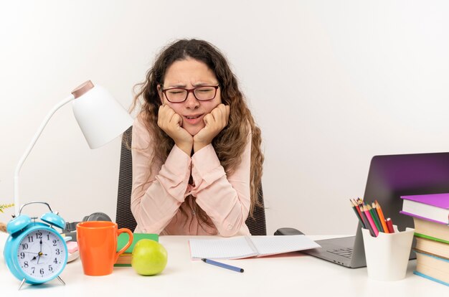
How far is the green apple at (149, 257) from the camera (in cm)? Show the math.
Edge pixels: (149, 239), (149, 276)
True span parallel to the image plane ~ 7.6 cm
Span in the image = 276 - 239 = 37 px
Focal length ~ 550 px
Distance = focal length * true span / span in the image = 550 * 7.6 / 37 = 113.0 cm
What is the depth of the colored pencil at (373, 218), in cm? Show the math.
Edge pixels: (368, 204), (379, 231)
True span parallel to the image plane ~ 6.0 cm
Span in the image = sqrt((379 - 368)**2 + (231 - 204)**2) = 29 px
Distance = focal length * true span / span in the image = 550 * 6.0 / 29 = 113.8 cm
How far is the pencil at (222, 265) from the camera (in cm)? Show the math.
Edge pixels: (201, 259), (244, 271)
True span parallel to the image plane ~ 9.8 cm
Span in the image = sqrt((244 - 201)**2 + (271 - 259)**2) = 45 px
Distance = focal length * true span / span in the image = 550 * 9.8 / 45 = 119.8 cm
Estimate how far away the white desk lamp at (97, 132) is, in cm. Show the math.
Edge pixels: (13, 205), (130, 115)
True span parallel to the image plane ~ 30.6 cm
Span in the image = sqrt((130 - 13)**2 + (205 - 115)**2) = 148 px
Distance = focal length * true span / span in the image = 550 * 30.6 / 148 = 113.7 cm
